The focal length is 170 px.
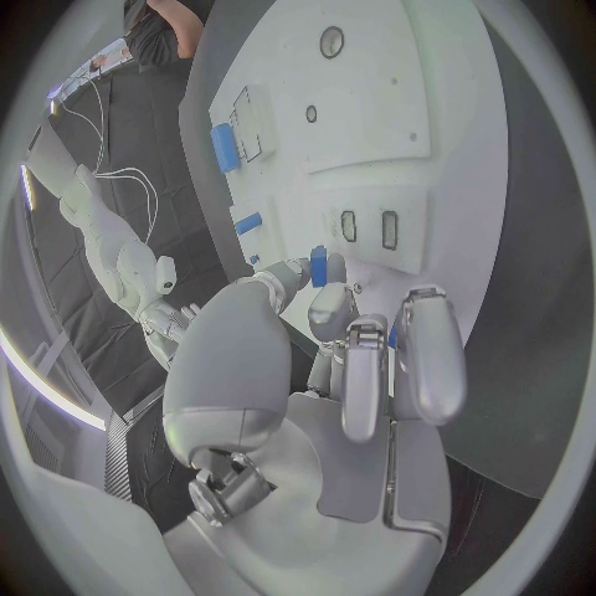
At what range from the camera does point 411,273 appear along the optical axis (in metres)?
0.112

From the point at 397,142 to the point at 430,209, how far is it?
41 millimetres

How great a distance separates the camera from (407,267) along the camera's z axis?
0.372ft

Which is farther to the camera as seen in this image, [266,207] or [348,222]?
[266,207]

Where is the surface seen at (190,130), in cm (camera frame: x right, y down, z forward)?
(-31.7, -39.1, 33.7)

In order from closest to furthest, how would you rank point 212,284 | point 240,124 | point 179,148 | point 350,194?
1. point 350,194
2. point 240,124
3. point 179,148
4. point 212,284

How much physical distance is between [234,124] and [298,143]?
0.121m

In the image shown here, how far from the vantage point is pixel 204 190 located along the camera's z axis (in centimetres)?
45.1

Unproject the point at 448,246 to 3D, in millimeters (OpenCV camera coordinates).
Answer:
(102, -29, 88)

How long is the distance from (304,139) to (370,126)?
65 mm

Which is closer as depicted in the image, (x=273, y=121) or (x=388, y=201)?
(x=388, y=201)

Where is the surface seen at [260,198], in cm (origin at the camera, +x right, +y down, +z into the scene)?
(-5.6, -11.4, 21.8)

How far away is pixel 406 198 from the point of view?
9.2cm

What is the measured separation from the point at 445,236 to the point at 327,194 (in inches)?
3.98

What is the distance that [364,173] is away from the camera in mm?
111

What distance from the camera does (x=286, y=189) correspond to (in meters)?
0.182

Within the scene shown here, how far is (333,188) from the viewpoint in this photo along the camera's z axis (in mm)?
135

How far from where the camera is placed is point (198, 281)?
41.75 inches

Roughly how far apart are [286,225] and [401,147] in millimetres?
159

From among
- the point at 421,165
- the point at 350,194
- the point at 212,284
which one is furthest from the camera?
the point at 212,284

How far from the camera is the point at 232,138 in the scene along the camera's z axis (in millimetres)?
201

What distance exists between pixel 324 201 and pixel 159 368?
139.9 centimetres

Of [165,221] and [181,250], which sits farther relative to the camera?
[181,250]
